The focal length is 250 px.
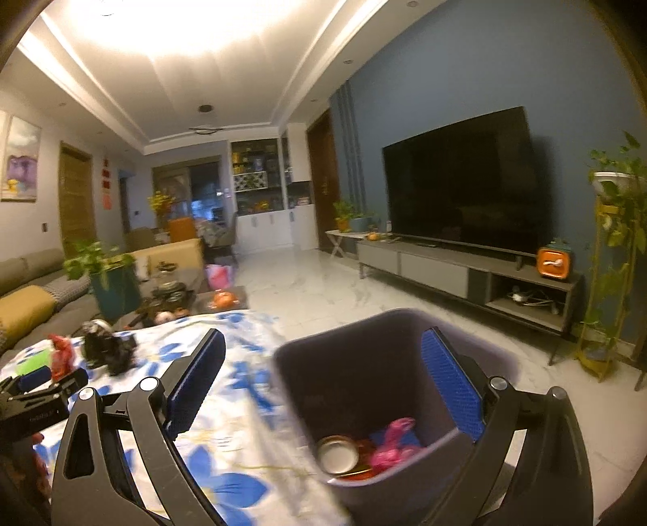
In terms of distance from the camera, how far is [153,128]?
10.341 feet

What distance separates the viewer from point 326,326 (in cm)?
165.3

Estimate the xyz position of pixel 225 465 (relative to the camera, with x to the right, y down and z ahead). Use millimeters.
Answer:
(-85, 175, 153)

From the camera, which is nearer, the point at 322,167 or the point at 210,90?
the point at 210,90

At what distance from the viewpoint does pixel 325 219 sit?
431.3 cm

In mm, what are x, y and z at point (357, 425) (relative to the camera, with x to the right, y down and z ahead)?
(58, 276, 365)

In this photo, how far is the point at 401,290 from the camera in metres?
2.07

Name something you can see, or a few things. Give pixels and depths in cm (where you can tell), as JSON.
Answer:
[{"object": "bin", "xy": [364, 364], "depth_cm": 35.5}, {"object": "TV", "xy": [461, 182], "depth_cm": 142.5}, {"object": "low cabinet", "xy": [465, 275], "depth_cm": 128.3}, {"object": "can", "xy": [338, 453], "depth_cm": 30.5}, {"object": "plant stand", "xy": [611, 263]}]

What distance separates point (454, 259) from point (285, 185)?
13.844 ft

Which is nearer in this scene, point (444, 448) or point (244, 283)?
point (444, 448)

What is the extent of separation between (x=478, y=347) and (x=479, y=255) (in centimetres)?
142.2

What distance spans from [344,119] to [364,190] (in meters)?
1.07

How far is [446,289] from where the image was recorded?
1.45 m

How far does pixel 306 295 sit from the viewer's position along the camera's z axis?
229.6 centimetres

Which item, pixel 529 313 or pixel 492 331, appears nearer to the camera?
pixel 529 313

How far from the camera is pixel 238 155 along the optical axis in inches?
183.44

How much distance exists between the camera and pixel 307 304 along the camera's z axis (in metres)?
2.08

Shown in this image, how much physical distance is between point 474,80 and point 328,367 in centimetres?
195.0
